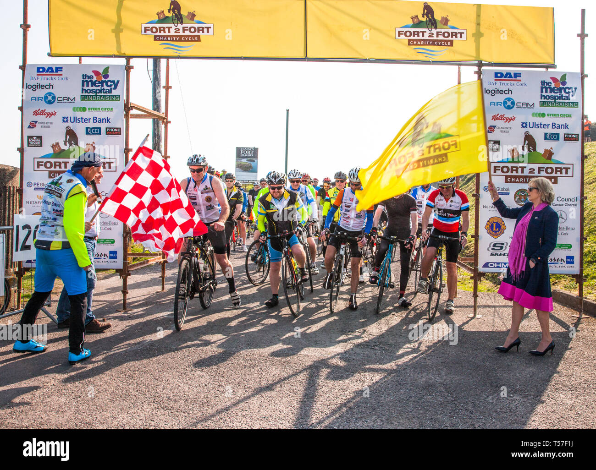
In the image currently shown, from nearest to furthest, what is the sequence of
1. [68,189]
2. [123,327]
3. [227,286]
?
[68,189] < [123,327] < [227,286]

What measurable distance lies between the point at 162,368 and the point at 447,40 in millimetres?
6690

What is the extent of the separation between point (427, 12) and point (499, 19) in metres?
1.21

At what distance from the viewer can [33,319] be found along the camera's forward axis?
523 centimetres

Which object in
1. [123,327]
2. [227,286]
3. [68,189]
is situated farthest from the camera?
[227,286]

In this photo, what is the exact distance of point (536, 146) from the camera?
24.9 feet

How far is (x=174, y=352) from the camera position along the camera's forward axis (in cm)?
554

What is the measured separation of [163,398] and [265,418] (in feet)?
3.42

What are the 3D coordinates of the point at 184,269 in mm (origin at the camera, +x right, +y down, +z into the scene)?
(-1651, 504, 6609)

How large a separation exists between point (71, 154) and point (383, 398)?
241 inches

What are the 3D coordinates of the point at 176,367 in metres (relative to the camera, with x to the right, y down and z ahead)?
(-1.36, 1.47, 5.06)

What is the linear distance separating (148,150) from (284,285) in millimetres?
2854

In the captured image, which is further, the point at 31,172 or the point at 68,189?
the point at 31,172

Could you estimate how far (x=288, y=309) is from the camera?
7.88 meters

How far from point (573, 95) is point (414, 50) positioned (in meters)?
2.75

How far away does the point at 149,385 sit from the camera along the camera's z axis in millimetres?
4535

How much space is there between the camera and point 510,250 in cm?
605

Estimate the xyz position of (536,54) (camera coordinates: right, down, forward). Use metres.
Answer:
(4.00, -3.04, 7.63)

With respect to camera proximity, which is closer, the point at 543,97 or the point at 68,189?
the point at 68,189

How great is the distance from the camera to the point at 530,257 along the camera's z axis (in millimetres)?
5680

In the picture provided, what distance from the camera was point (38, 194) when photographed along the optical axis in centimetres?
736

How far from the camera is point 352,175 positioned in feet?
26.1
